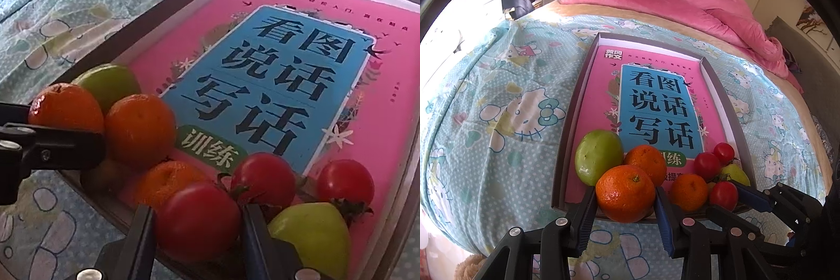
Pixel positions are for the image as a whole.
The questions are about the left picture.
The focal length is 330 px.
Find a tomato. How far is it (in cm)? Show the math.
Position in the image: (198, 219)
Edge pixels: (167, 253), (230, 196)
Apparent size = √((230 - 167)² + (253 - 196)²) = 85 px
True size ≈ 3.0 cm
Depth = focal length × true size / apparent size = 330 × 3.0 / 85 = 11.6 cm
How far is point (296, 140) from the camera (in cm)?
18.7
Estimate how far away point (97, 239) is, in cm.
16.8
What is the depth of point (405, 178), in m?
0.154
